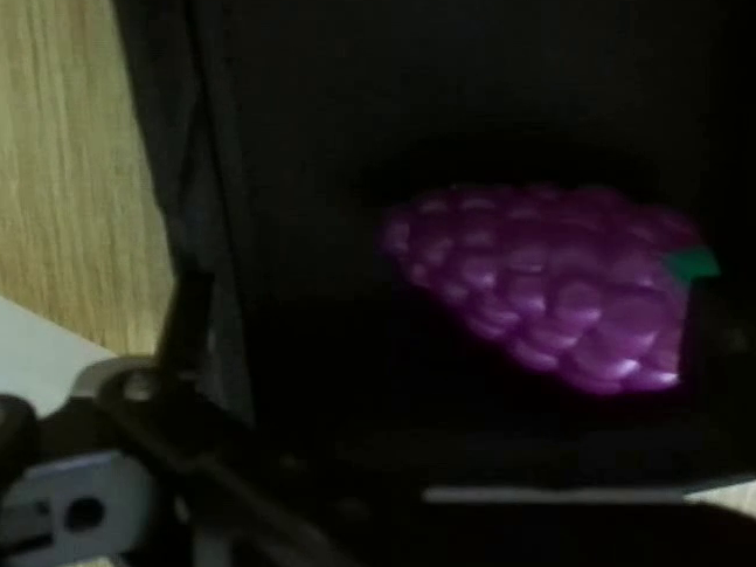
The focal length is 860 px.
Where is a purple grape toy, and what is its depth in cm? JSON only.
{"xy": [543, 291], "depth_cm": 18.6}
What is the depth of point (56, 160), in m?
0.217
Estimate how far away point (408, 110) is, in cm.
21.3
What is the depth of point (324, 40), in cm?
20.5
